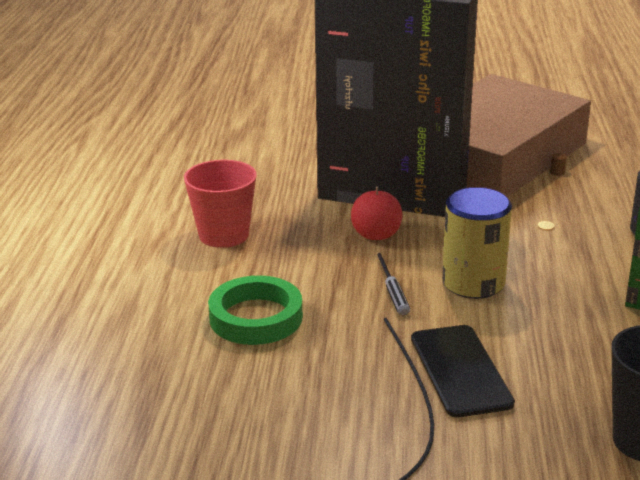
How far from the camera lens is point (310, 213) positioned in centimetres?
145.9

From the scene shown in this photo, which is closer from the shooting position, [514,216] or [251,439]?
[251,439]

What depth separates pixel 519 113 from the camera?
1564 millimetres

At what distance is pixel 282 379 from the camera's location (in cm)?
114.6

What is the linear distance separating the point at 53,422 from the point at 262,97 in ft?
2.774

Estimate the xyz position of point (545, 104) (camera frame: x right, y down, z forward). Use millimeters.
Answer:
(325, -195, 1591)

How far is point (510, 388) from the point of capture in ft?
3.701

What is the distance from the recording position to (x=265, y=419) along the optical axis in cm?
109.0

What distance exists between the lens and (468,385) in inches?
44.09

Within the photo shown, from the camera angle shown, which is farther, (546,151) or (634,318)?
(546,151)

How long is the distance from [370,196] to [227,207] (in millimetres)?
178

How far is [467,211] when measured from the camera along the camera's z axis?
122.8 cm

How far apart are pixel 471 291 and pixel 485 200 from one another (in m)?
0.106

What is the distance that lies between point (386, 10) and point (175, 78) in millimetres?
641

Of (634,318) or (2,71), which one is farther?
(2,71)

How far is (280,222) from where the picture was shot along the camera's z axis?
1.439 meters

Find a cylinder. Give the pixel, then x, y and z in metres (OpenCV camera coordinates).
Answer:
(558, 164), at (0.332, -0.105, 1.538)

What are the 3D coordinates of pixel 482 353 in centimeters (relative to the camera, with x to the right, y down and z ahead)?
(17.2, 12.0, 116.7)
